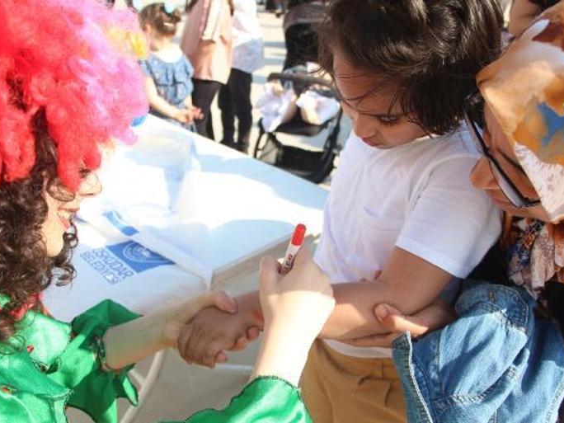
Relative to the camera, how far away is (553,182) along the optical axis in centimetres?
69

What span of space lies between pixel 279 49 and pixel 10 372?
735 cm

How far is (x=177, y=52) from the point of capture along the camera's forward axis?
3.10 metres

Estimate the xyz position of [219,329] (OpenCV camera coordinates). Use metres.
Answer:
(-0.12, 0.22, 1.01)

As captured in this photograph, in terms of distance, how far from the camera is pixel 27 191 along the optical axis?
0.63 metres

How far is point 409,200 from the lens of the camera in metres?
0.96

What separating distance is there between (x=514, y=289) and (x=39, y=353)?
0.80 meters

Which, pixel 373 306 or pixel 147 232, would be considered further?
pixel 147 232

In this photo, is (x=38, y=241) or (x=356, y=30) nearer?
(x=38, y=241)

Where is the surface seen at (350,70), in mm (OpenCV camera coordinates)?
(117, -239, 913)

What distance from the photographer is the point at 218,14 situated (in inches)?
129

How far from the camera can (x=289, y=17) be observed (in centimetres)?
363

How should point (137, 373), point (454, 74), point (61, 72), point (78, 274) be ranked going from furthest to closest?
1. point (137, 373)
2. point (78, 274)
3. point (454, 74)
4. point (61, 72)

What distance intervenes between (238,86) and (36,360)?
322 cm

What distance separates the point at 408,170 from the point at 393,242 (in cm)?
14

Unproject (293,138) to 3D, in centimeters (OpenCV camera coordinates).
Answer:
(9, -59, 434)

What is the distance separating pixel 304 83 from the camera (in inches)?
113

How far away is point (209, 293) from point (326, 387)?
0.35 m

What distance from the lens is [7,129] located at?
58 cm

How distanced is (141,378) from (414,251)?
113 cm

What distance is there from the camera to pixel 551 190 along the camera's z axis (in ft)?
2.29

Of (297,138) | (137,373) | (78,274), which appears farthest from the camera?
(297,138)

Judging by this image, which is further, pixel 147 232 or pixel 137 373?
pixel 137 373
